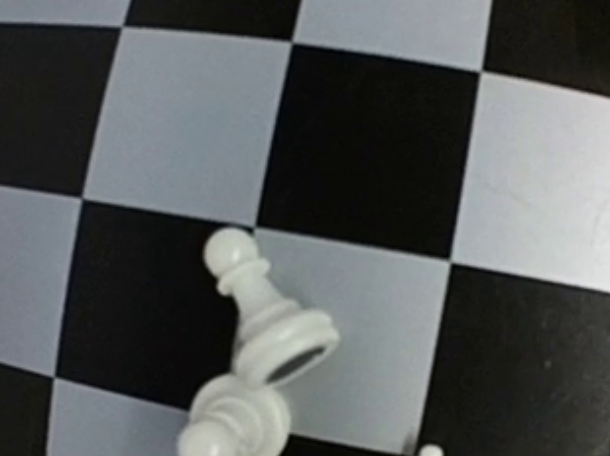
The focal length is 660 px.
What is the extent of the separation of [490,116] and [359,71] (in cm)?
2.3

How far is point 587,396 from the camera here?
96 mm

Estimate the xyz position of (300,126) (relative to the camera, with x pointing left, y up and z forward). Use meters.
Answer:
(0.001, 0.016, 0.107)

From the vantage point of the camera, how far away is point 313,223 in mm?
105

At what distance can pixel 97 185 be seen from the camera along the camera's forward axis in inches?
4.39

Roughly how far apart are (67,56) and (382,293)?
7.1 centimetres

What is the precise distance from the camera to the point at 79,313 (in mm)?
110

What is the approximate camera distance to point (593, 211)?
99mm

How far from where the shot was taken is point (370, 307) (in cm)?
10.3

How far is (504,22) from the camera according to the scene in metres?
0.104

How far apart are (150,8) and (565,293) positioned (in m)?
0.086

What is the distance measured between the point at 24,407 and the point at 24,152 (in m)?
0.046

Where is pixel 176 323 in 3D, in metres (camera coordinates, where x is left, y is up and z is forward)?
(0.021, -0.015, 0.107)

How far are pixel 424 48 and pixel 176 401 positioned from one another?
7.1cm

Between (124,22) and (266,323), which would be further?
(124,22)

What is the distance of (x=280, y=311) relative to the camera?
0.094 metres

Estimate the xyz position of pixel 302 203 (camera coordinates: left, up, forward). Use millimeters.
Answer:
(0, 4, 106)

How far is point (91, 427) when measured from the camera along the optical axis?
108mm
